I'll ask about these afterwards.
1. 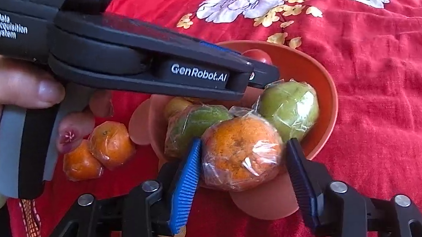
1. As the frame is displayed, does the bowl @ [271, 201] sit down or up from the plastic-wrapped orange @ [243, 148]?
Down
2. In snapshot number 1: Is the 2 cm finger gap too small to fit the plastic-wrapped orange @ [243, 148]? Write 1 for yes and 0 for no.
1
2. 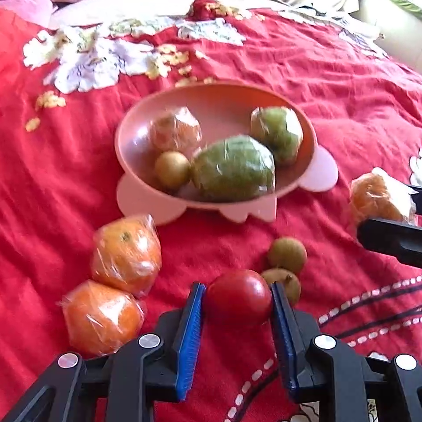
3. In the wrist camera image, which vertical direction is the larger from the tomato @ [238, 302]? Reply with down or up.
Up
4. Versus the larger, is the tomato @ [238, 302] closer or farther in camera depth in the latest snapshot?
Closer
